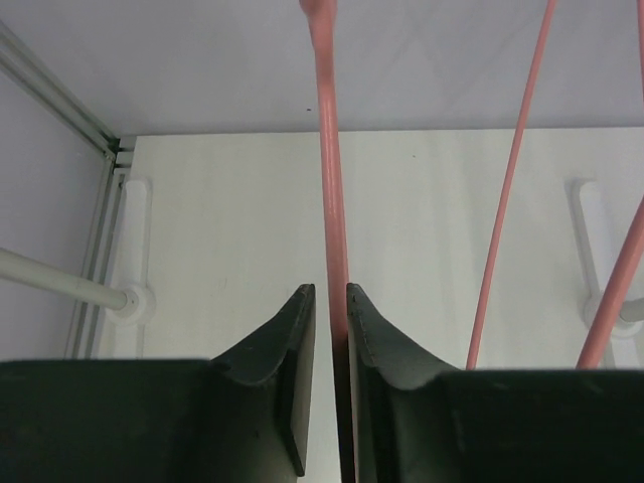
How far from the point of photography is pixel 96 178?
63.5cm

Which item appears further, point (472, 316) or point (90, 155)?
point (90, 155)

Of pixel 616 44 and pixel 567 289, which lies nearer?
pixel 616 44

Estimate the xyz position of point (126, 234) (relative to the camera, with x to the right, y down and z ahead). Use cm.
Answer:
(-28.7, -1.0, 55.8)

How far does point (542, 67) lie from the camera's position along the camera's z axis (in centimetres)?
48.8

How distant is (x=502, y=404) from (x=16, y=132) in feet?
2.050

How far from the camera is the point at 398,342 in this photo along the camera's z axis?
0.089 metres

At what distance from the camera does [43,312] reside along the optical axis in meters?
0.533

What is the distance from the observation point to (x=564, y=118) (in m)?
0.580

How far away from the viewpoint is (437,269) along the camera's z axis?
0.536m

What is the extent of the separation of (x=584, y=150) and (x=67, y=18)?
0.693 meters

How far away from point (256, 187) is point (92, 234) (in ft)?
0.896

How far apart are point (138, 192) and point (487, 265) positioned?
1.667ft

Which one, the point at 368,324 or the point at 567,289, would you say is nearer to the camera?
the point at 368,324

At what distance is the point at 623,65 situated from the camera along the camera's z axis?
48.3 centimetres

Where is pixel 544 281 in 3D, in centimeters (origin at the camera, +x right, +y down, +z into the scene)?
(29.2, 5.2, 52.3)

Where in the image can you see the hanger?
[329, 151]

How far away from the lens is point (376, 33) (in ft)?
1.456
